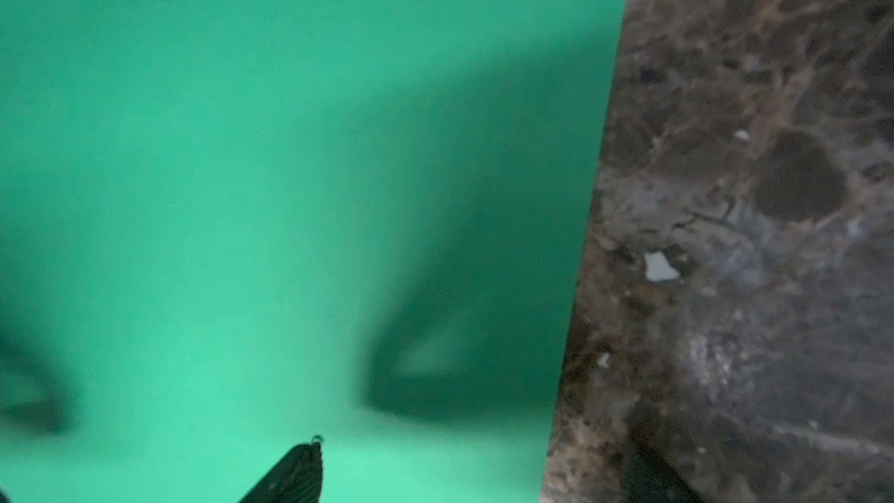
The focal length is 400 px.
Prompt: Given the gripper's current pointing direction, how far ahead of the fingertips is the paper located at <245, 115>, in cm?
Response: 3.1

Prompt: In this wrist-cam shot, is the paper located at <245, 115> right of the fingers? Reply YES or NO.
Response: NO

